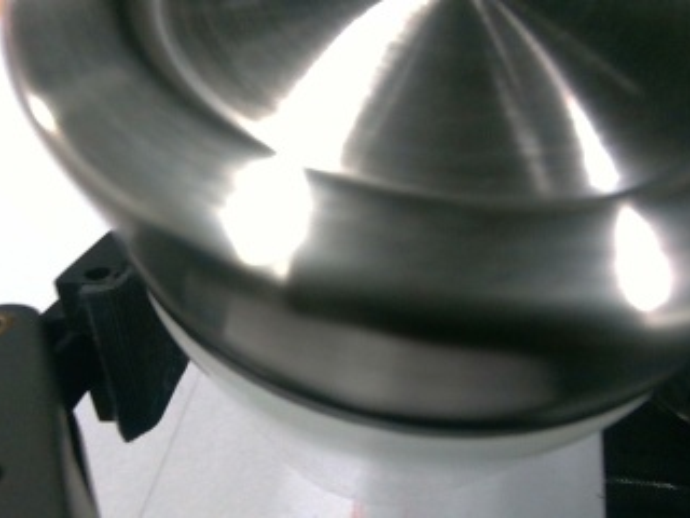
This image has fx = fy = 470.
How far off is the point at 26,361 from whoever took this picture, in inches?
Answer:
2.6 inches.
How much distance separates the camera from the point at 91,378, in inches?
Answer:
3.2 inches.
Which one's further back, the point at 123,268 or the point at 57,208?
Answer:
The point at 57,208.
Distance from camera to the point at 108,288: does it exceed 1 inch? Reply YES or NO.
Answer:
YES.
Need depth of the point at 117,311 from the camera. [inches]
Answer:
3.0 inches.
